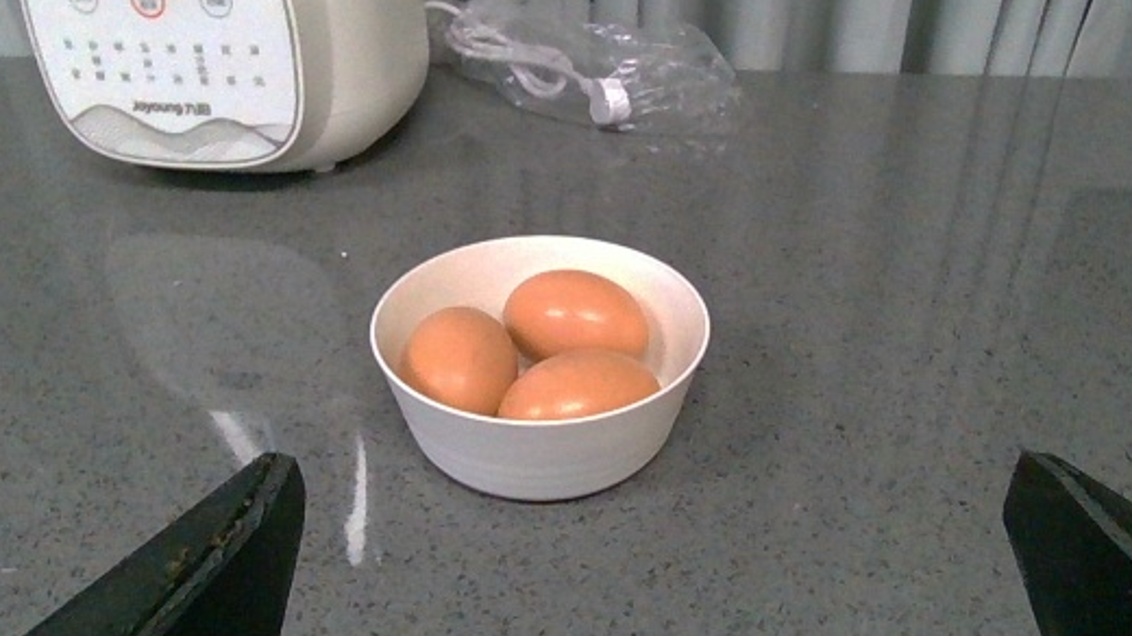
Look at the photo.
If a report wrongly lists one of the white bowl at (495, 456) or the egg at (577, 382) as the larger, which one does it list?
the egg
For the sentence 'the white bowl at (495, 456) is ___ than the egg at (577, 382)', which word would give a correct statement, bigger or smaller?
bigger
